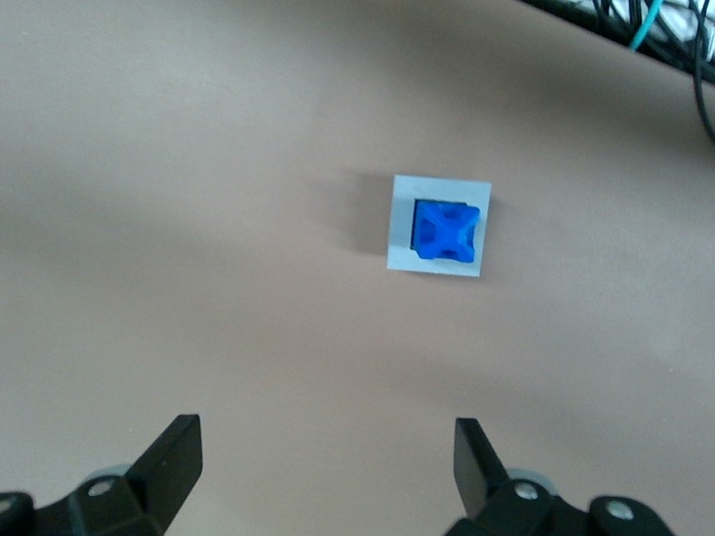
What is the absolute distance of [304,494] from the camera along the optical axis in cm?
55.9

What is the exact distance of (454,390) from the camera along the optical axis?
0.53 metres

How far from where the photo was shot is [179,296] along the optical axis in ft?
1.70

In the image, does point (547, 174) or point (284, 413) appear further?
point (284, 413)

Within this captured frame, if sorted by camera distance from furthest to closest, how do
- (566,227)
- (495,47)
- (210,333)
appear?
(210,333)
(566,227)
(495,47)

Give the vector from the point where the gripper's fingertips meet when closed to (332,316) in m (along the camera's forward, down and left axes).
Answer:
(0.361, 0.004, 0.026)

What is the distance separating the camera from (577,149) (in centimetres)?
47.2

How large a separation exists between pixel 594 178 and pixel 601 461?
35.2cm

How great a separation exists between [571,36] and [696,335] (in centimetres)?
37.4

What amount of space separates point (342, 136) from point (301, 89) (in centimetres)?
6.8

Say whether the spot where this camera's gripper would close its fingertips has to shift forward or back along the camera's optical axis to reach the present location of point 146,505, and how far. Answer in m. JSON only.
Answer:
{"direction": "back", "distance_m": 0.052}

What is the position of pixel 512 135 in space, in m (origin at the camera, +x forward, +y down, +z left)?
(0.472, -0.147, -0.165)

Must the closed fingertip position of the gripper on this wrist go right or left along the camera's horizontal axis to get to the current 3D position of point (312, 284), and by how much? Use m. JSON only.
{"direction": "left", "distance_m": 0.050}

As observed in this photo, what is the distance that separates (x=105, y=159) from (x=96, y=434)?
0.35 metres

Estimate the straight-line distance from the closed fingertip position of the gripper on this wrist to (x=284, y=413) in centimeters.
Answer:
41.6

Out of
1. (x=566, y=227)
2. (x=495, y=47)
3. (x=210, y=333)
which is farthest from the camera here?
(x=210, y=333)

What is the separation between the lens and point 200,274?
512 mm

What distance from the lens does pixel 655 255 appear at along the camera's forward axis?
1.608 feet

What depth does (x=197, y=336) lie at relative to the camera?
0.53m

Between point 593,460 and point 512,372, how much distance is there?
0.16m

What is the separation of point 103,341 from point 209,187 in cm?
23.8

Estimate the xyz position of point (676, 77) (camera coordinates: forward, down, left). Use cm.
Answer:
(45.7, -20.5, -33.6)

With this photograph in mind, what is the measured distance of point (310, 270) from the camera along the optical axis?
50.7 cm

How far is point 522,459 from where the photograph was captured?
21.26 inches

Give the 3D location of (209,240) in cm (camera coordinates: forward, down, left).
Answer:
(50.4, -3.3, 18.0)

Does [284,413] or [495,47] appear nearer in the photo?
[495,47]
